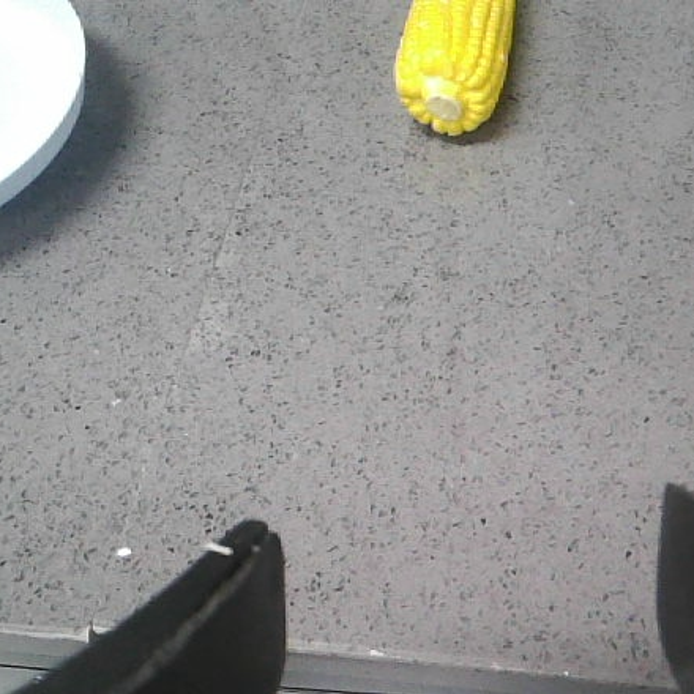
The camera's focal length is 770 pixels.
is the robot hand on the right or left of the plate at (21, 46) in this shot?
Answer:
right
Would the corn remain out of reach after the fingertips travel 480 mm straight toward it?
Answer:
No.
